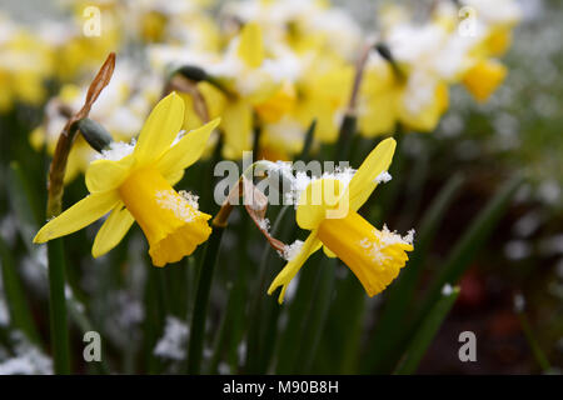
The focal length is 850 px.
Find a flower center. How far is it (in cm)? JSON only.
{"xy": [163, 216], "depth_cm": 27.4}
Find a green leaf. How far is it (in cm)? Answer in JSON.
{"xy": [405, 286], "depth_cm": 43.9}
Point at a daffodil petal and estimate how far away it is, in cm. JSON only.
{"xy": [78, 215], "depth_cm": 27.7}
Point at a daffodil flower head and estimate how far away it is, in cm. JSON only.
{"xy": [143, 189], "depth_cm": 27.9}
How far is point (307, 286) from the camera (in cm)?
37.7
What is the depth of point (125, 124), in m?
0.471
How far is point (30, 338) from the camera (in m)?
0.421
